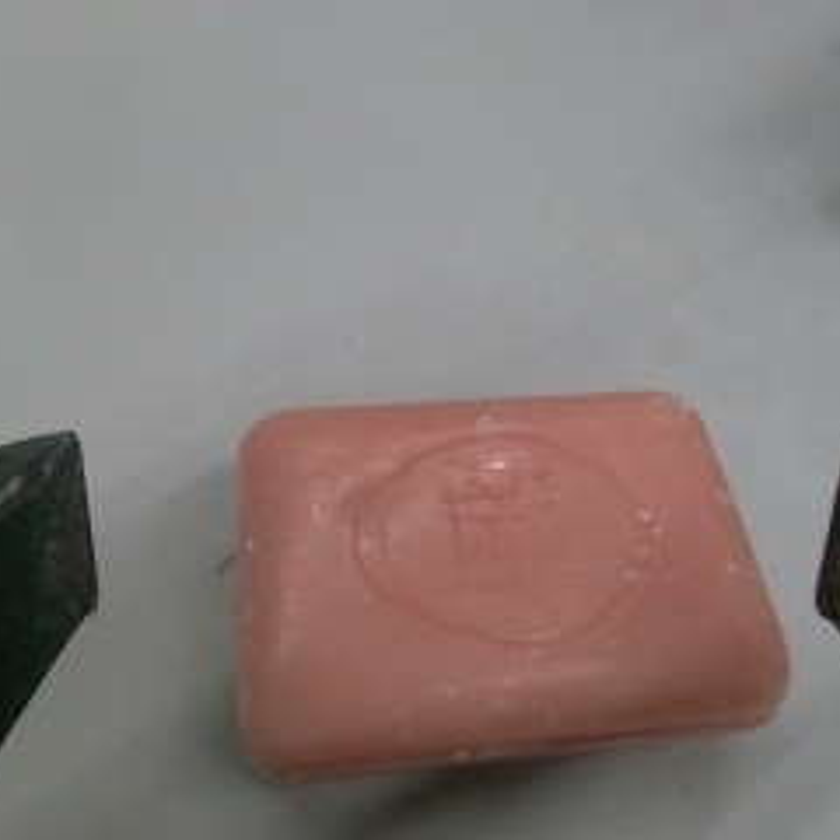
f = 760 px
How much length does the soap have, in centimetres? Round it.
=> 7 cm
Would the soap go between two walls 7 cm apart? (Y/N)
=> Y
